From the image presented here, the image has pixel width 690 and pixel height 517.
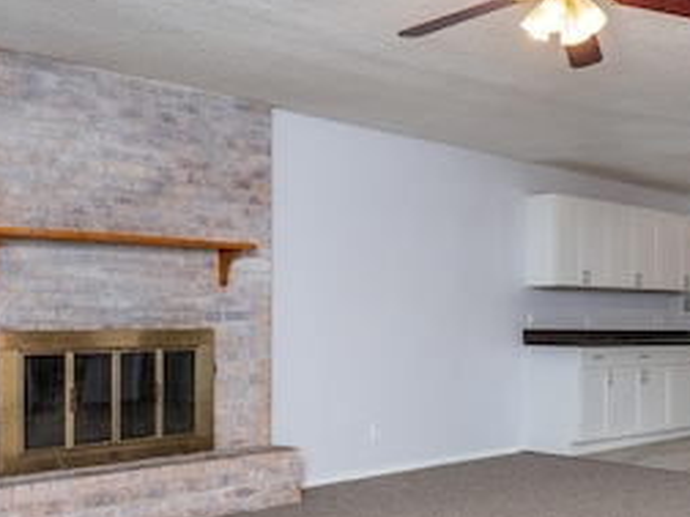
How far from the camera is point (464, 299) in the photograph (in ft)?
22.4

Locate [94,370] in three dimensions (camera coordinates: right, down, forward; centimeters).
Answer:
(-128, 62, 513)

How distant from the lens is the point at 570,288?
7541mm

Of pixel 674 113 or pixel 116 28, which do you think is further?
pixel 674 113

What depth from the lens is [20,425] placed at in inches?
193

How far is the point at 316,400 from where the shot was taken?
5.98m

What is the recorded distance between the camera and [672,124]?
5.60 m

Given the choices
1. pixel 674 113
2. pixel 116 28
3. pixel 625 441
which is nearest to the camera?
pixel 116 28

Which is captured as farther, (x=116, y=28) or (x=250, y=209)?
(x=250, y=209)

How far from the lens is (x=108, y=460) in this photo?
201 inches

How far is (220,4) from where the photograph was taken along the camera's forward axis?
3.99 meters

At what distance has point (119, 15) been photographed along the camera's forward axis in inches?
168

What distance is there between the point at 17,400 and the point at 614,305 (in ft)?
16.9

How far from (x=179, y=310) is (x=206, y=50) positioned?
1564 millimetres

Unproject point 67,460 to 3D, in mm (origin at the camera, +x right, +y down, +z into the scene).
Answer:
(-1394, 1074, 5011)

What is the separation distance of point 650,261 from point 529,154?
6.08 feet

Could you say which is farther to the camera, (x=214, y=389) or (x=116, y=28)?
(x=214, y=389)

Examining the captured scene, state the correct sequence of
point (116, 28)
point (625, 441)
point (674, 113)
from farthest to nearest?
1. point (625, 441)
2. point (674, 113)
3. point (116, 28)

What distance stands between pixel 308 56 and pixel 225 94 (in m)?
1.10

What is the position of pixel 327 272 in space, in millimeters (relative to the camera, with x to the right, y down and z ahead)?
(-85, 101, 6091)

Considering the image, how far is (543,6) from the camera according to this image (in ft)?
9.64

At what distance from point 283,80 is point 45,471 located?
241 centimetres

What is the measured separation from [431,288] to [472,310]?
1.53 ft
